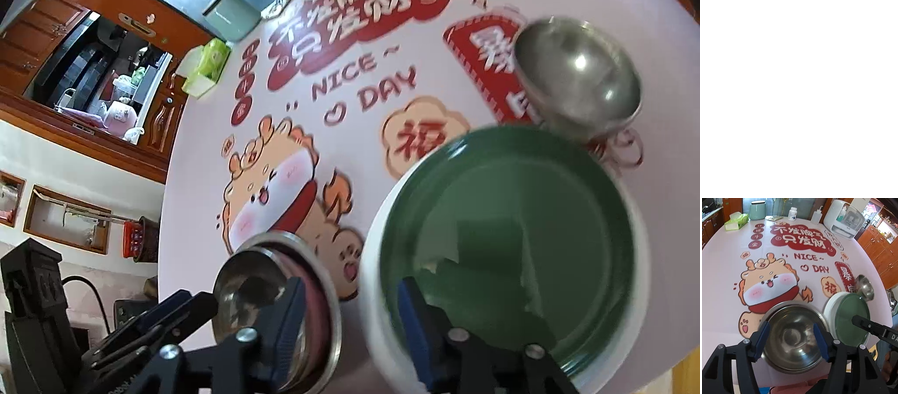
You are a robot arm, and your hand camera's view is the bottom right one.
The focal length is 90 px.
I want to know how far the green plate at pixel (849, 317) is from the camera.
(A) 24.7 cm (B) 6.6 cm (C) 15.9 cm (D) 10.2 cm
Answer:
A
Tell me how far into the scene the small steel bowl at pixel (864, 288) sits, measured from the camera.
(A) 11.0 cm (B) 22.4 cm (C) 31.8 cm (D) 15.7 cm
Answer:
C
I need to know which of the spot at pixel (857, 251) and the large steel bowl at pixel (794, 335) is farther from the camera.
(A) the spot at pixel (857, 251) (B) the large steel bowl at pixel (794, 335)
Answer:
A
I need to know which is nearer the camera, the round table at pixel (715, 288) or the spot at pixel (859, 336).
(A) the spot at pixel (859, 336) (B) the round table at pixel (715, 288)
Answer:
B
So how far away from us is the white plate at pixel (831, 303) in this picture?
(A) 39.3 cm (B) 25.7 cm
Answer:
B
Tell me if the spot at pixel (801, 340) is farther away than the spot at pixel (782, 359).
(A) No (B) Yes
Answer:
B
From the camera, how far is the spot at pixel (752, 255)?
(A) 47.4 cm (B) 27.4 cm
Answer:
B
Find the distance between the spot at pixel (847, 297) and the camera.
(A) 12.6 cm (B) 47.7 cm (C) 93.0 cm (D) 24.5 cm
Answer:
D
